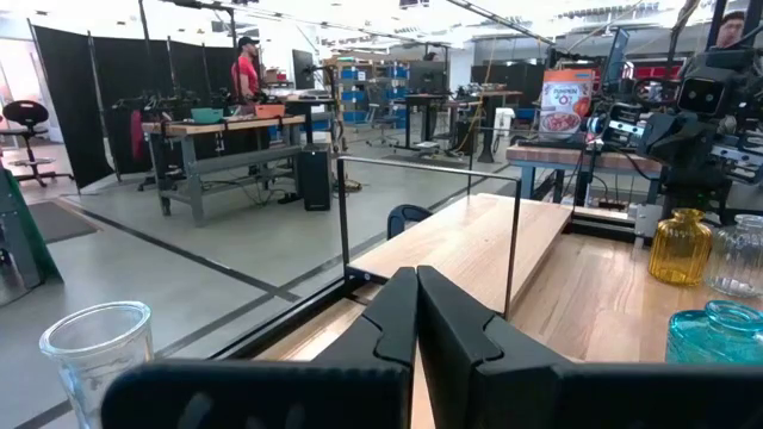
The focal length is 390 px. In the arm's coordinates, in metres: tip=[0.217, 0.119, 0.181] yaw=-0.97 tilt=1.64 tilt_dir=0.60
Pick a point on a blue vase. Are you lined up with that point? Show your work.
Blue vase: pixel (717, 334)
Going straight down, the gripper lands: below the image
Offset right in the image ≈ 0.234 m
Offset up in the image ≈ 0.152 m
Image right, in the arm's axes = (cos(yaw), sin(yaw)) = (cos(-0.97), sin(-0.97)) = (0.565, -0.825)
Image up, in the arm's axes = (-sin(yaw), cos(yaw)) = (0.825, 0.565)
Move = offset right × image right + offset up × image up = 0.234 × (0.565, -0.825) + 0.152 × (0.825, 0.565) = (0.258, -0.107) m
New position = tip + move = (0.217, 0.119) + (0.258, -0.107) = (0.475, 0.012) m
Length of the move = √(0.258² + (-0.107)²) = 0.279 m
Lined up (within 0.02 m)? 0.279 ≥ 0.02, so no
